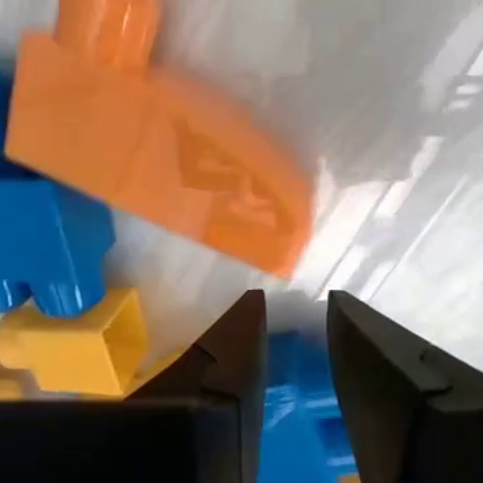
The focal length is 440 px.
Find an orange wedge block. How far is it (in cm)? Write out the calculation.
Location: (160, 149)
Endpoints: (19, 50), (312, 185)
Apparent span = √((312 − 19)² + (185 − 50)²) = 323 px
Real span ≈ 9.7 cm
Depth = focal length × real span ÷ apparent span = 440 × 9.7 ÷ 323 = 13.2 cm
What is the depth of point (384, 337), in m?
0.08
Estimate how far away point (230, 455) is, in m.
0.06
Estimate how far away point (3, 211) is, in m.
0.14
